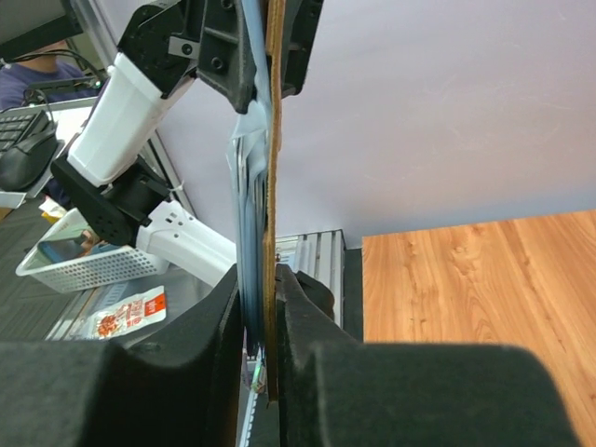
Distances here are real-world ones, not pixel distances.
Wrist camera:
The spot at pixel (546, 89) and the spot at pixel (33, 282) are 292.1cm apart.
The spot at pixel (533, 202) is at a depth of 73.8cm.
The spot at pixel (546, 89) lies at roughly 62.6cm from the camera.
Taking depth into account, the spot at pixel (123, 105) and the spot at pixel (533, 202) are 69.8cm apart.
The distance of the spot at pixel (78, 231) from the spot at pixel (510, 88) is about 88.8cm.
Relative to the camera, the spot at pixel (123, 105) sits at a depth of 36.2cm.
